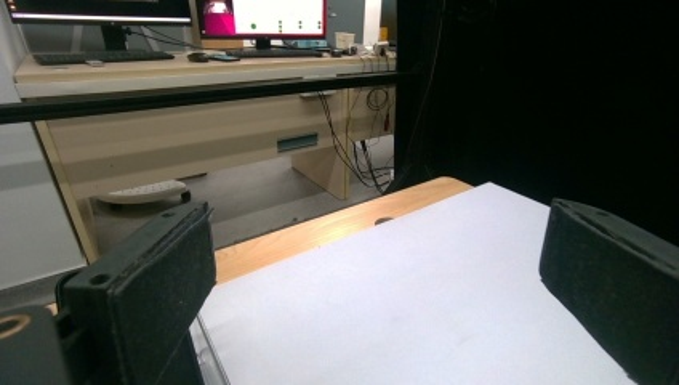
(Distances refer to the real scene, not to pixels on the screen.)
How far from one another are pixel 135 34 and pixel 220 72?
0.799 m

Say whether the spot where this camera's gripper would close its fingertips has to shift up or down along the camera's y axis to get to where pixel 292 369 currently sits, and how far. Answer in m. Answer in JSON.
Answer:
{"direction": "down", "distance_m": 0.154}

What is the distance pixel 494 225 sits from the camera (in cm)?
54.7

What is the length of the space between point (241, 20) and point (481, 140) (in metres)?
1.240

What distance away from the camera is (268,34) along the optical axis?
1707 millimetres

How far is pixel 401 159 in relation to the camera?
1706 millimetres

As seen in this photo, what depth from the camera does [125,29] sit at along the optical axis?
5.135 feet

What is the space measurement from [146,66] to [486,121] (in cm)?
133.9

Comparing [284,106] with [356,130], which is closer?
[284,106]

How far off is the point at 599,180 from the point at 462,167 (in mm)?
629

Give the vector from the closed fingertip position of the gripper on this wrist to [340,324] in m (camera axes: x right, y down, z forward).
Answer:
(-0.010, 0.131, 0.248)

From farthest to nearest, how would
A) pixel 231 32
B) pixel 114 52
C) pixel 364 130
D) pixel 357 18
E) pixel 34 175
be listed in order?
1. pixel 357 18
2. pixel 364 130
3. pixel 231 32
4. pixel 114 52
5. pixel 34 175

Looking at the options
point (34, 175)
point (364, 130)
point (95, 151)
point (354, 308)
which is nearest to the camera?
point (354, 308)

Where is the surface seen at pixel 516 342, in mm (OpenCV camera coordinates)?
(176, 150, 345)

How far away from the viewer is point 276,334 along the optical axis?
34.9 centimetres

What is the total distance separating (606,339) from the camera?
0.075m

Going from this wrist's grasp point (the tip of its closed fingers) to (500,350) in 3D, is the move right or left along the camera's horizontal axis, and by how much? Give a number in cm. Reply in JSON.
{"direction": "right", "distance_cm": 14.7}

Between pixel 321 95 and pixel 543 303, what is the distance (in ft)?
4.585

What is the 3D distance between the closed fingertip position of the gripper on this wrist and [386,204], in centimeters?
53.6

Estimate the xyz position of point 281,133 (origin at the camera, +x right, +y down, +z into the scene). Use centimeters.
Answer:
(-27.2, -26.7, 159.2)

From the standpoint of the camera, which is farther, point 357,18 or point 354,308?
point 357,18

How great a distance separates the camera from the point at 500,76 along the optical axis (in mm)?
1351

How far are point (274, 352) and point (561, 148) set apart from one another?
121.4cm

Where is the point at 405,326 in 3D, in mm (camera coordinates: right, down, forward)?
(68, 140, 362)

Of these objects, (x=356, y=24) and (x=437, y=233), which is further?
(x=356, y=24)

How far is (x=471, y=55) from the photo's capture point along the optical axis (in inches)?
57.20

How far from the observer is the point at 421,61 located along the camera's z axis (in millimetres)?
1467
